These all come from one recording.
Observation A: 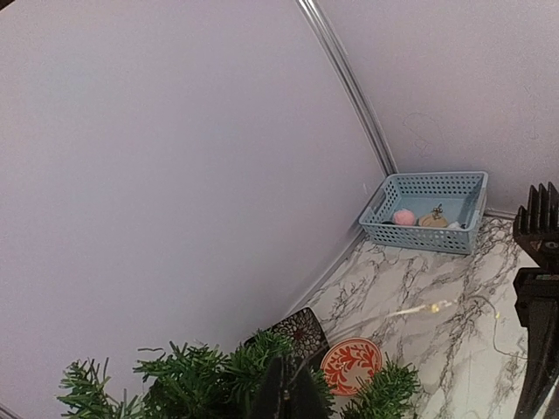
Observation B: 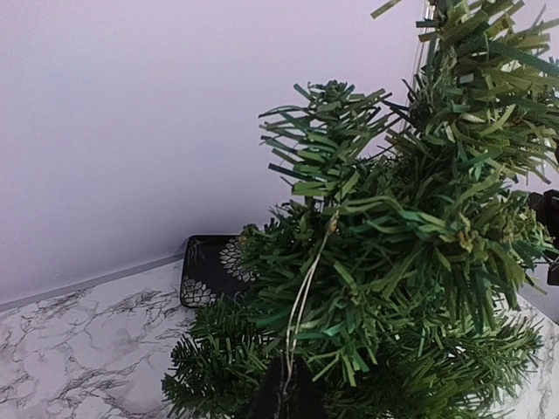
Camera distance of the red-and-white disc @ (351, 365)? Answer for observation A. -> 19.5 in or so.
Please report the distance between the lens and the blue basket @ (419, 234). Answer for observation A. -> It's 24.4 in away.
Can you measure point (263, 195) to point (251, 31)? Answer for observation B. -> My estimate is 13.4 in.
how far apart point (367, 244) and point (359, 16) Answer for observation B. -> Roughly 25.5 in in a straight line.
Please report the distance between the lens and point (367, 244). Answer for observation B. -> The depth is 3.0 in.
